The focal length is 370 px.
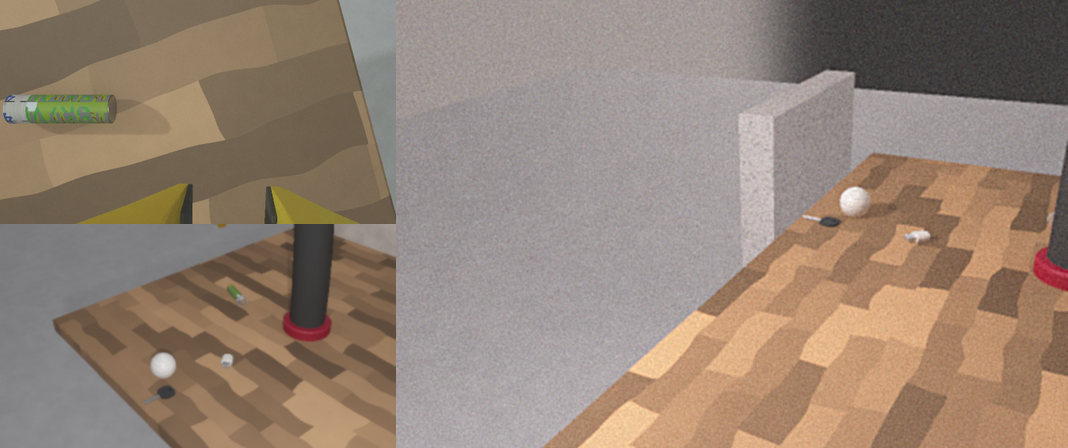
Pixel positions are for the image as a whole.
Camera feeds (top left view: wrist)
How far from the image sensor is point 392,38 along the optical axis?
1.022m

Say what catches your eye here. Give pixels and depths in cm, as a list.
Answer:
- battery (60, 108): 23.3 cm

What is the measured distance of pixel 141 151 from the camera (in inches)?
9.98

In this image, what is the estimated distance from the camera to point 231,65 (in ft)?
0.768

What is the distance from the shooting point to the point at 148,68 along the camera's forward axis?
0.240m

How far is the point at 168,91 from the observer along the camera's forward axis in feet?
0.794

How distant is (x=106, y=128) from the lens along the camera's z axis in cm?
25.2

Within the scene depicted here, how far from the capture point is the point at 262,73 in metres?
0.233

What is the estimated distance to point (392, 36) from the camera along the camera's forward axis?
1.020 metres
